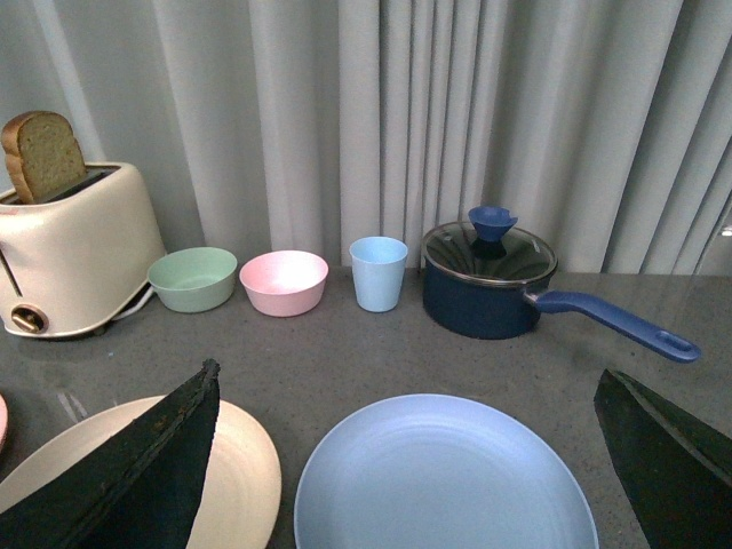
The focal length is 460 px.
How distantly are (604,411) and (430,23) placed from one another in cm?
53.7

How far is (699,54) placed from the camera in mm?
527

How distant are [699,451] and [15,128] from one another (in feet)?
2.11

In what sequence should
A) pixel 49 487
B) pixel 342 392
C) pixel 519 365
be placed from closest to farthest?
pixel 49 487, pixel 342 392, pixel 519 365

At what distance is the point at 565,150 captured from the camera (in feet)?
2.04

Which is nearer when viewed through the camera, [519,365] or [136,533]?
[136,533]

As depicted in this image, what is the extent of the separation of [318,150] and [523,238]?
30.8 cm

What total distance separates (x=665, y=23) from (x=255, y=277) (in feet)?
1.91

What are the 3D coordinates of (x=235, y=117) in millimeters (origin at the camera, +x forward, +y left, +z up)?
(639, 185, 229)

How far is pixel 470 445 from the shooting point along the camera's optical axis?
0.42 metres

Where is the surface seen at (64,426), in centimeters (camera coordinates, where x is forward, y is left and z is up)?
(44.3, 29.7, -14.4)

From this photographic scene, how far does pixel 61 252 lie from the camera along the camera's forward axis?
49.3 cm

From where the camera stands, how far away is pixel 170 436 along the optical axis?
0.258 feet

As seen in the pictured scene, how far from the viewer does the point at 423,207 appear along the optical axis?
0.66 metres

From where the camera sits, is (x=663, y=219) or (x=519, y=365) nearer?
(x=519, y=365)

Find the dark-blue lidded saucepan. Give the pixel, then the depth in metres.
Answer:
[486, 292], 0.523 metres

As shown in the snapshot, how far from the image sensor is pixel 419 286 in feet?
2.20

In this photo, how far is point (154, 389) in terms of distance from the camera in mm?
485
